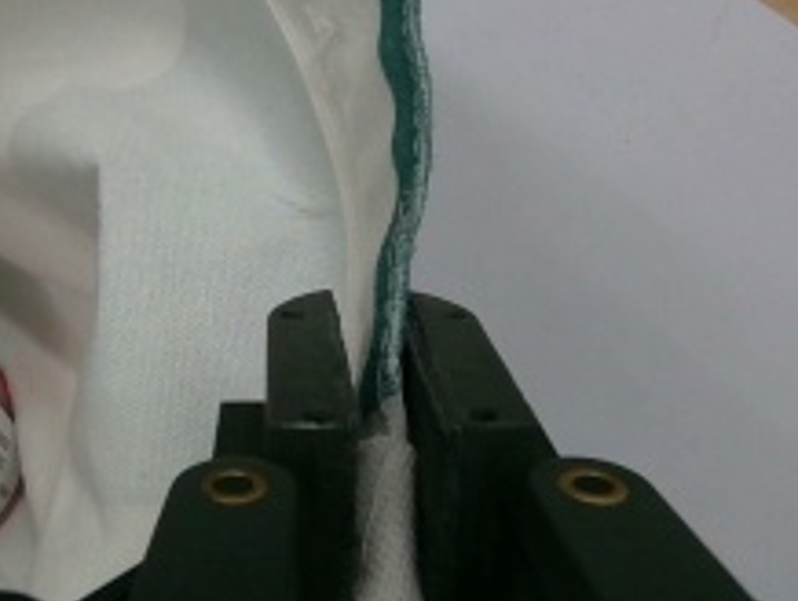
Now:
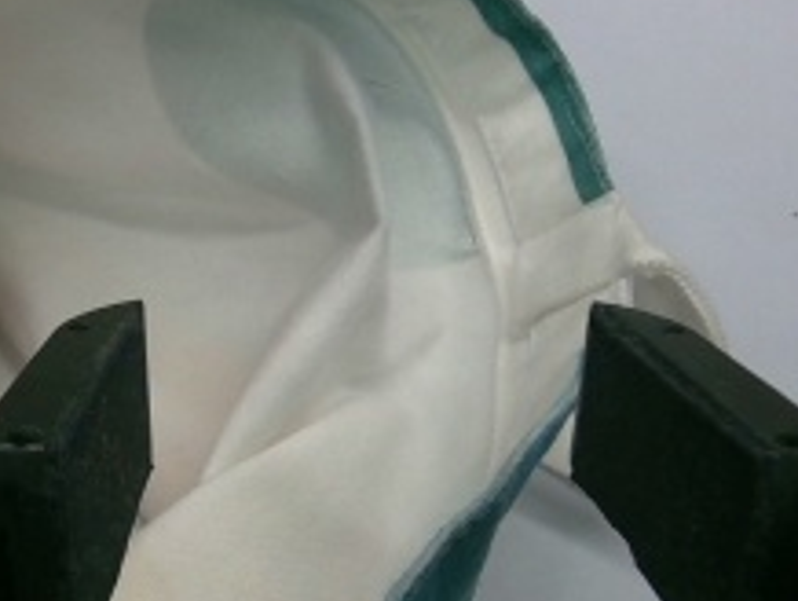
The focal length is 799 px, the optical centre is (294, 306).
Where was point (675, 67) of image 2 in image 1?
out of view
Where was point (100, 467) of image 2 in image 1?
on the gripper
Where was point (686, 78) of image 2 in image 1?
out of view
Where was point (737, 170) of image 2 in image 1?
out of view
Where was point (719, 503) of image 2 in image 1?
on the gripper
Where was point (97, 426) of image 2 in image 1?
on the gripper
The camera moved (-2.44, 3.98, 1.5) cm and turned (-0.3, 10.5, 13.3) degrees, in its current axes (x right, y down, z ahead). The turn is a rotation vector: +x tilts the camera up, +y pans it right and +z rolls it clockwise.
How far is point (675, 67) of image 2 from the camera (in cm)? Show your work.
Match in image 1: out of view, so can't triangulate
Depth by eye ≈ 30.2 cm
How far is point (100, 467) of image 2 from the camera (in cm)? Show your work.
Match in image 1: it moves with the camera, so can't triangulate
Depth by eye ≈ 7.5 cm
